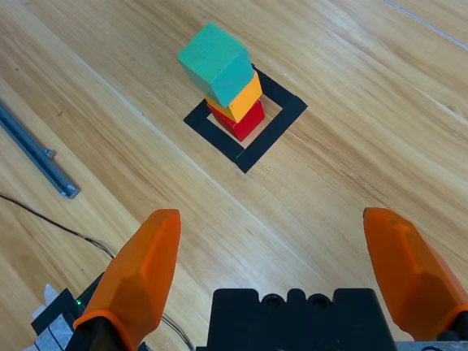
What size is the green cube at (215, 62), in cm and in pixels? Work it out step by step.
Physical span ≈ 5.4 cm
Endpoints: (191, 40), (243, 87)
Span in the image = √((243 − 191)² + (87 − 40)²) = 70 px
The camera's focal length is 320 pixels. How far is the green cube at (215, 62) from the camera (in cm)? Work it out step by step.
Distance from the camera = focal length × physical span / span in the image = 320 × 5.4 / 70 = 24.7 cm
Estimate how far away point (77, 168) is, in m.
0.381
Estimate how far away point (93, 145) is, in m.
0.384
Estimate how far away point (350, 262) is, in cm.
31.1
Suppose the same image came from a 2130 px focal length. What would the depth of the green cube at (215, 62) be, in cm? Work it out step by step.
Distance from the camera = focal length × physical span / span in the image = 2130 × 5.4 / 70 = 164.3 cm
